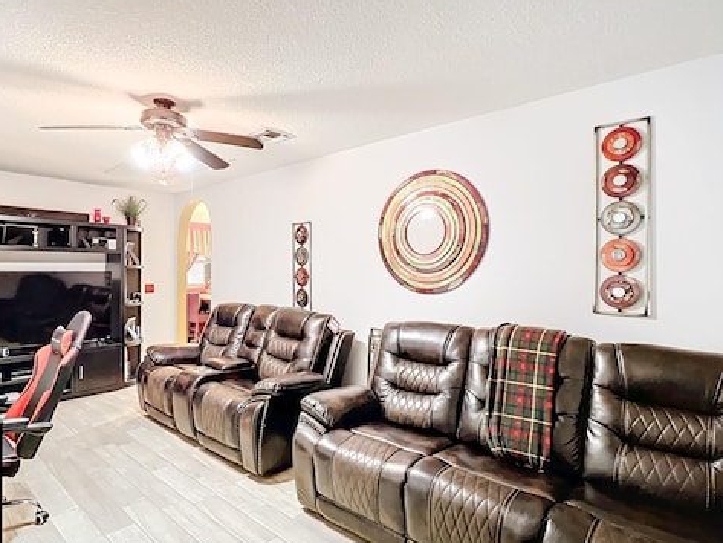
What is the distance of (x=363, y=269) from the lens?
12.0 ft

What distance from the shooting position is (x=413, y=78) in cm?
240

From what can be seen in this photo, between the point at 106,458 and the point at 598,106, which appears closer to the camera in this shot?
the point at 598,106

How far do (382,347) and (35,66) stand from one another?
2520mm

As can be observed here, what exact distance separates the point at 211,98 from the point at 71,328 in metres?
1.72

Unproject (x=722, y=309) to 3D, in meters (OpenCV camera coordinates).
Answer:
(1.76, 0.19, 2.22)

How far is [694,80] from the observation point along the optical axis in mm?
2287

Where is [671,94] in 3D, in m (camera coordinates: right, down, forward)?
(1.60, -0.91, 2.35)

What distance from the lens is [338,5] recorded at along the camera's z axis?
5.59 ft

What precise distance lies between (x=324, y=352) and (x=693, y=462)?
2.30m

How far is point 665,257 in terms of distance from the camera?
7.73 feet

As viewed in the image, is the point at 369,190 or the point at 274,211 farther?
the point at 274,211

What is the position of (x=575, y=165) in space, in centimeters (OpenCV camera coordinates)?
(125, -62, 263)

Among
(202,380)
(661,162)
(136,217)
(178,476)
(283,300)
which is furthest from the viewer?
(136,217)

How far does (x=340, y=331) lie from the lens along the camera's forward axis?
3542 millimetres

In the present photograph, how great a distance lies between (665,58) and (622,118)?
0.32 meters

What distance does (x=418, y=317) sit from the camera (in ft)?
10.9

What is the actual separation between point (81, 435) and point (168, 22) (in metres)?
3.42

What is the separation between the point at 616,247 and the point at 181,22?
96.7 inches

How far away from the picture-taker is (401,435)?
249 cm

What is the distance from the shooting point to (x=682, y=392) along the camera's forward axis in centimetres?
198

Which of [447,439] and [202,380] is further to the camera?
[202,380]

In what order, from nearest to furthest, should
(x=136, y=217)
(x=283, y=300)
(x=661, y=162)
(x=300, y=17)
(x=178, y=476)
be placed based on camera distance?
(x=300, y=17) < (x=661, y=162) < (x=178, y=476) < (x=283, y=300) < (x=136, y=217)
